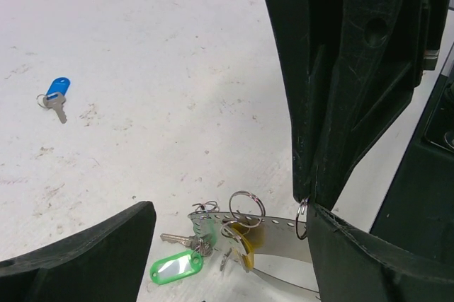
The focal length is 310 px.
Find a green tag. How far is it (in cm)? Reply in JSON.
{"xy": [180, 265], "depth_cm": 28.4}
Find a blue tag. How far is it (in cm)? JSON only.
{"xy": [59, 85], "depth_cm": 40.2}
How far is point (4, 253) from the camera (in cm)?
28.7
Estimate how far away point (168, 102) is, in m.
0.394
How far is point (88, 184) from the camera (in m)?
0.328
